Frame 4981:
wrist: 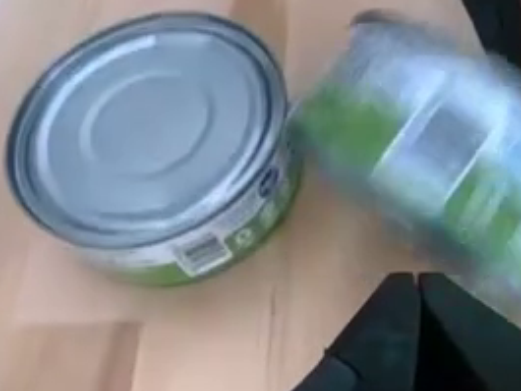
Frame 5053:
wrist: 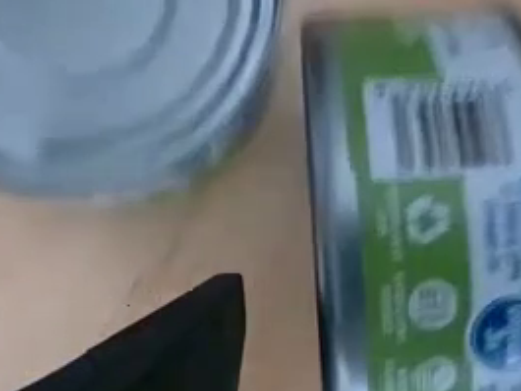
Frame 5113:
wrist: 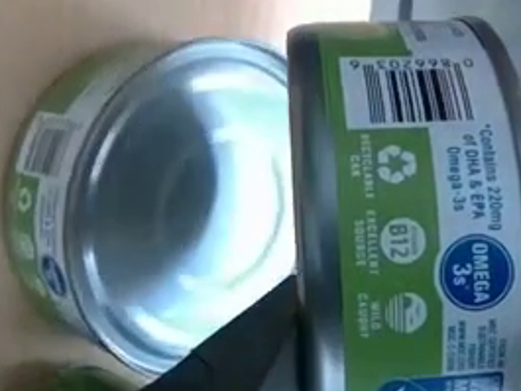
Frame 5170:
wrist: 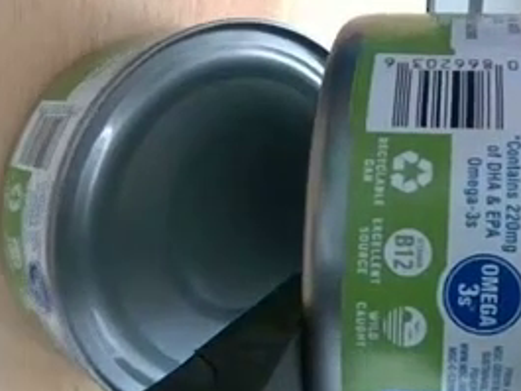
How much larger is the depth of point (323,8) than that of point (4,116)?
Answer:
approximately 0.092 meters
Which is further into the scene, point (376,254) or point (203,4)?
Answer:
point (203,4)
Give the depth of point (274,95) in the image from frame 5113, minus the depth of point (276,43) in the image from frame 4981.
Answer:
-0.083 meters
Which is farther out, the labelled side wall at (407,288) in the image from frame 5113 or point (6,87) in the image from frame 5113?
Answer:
point (6,87) in the image from frame 5113
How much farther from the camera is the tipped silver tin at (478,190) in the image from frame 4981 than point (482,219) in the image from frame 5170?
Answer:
0.031 meters
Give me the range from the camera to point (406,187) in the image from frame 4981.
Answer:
approximately 0.113 meters
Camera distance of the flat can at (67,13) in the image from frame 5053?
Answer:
approximately 0.139 meters
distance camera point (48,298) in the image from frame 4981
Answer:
approximately 0.213 meters
